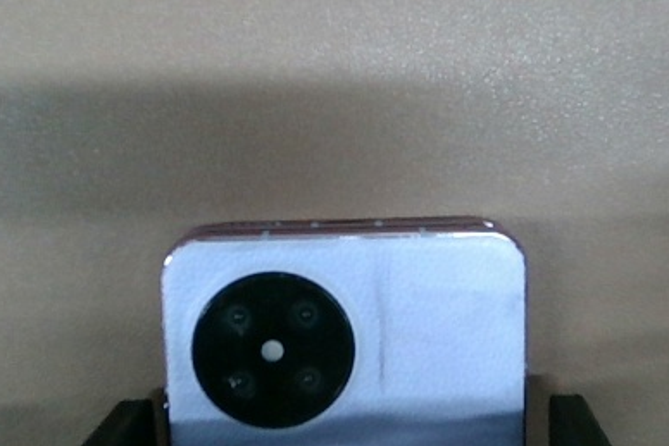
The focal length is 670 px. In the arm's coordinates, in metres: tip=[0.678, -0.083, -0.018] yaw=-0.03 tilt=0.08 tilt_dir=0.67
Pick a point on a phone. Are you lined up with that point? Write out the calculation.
Phone: at (349, 357)
Going straight down, the gripper lands at: (353, 408)
Offset right in the image ≈ -0.001 m
Offset up in the image ≈ 0.023 m
Image right, in the arm's axes = (cos(yaw), sin(yaw)) = (cos(-0.03), sin(-0.03)) = (1.000, -0.030)
Image up, in the arm's axes = (-sin(yaw), cos(yaw)) = (0.030, 1.000)
Move = offset right × image right + offset up × image up = -0.001 × (1.000, -0.030) + 0.023 × (0.030, 1.000) = (0.000, 0.023) m
Goal = tip + move = (0.678, -0.083) + (0.000, 0.023) = (0.678, -0.060) m
Length of the move = √(0.000² + 0.023²) = 0.023 m
Lined up (within 0.02 m)? 0.023 ≥ 0.02, so no
